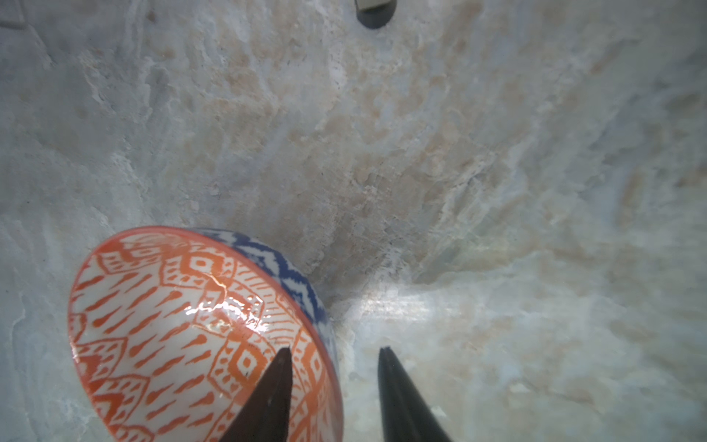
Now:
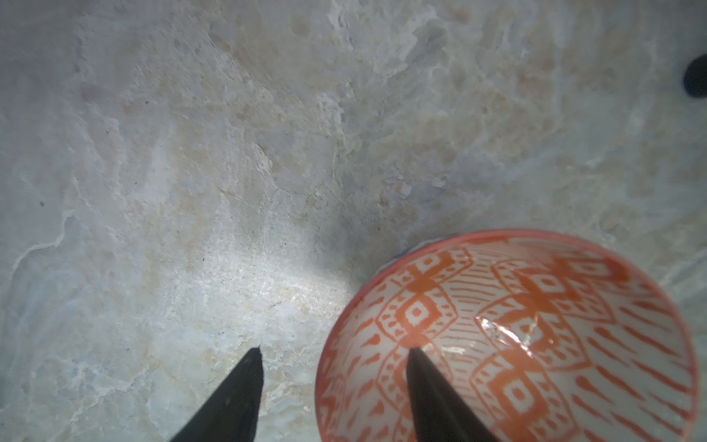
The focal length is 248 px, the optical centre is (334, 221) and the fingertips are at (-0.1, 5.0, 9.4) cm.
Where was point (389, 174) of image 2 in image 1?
[179, 197]
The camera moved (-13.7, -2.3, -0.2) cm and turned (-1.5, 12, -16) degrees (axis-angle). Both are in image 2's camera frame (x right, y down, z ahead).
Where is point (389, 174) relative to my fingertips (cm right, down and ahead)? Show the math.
In image 1: (179, 197)
Lens distortion: small
With the camera's turn undone = (179, 197) rotated by (1.5, -12, 16) degrees = (111, 128)
Shift in x = 111 - 389 = -278 px
Pixels from centre = 111 - 334 = -223 px
Depth = (focal length × move right - pixels from centre × move ahead) / shift = (248 × (-13.7) - (-223) × (-0.2)) / (-278) = (-3397.6 - 44.6) / (-278) = -3442.2 / (-278) = 12.4 cm
Right of the camera ≈ 2.7 cm
Down from the camera ≈ -2.2 cm
Offset = (right, down, depth) - fingertips = (2.7, -2.2, 12.4) - (-0.1, 5.0, 9.4) = (2.8, -7.2, 3.0) cm
Between the fingers? no
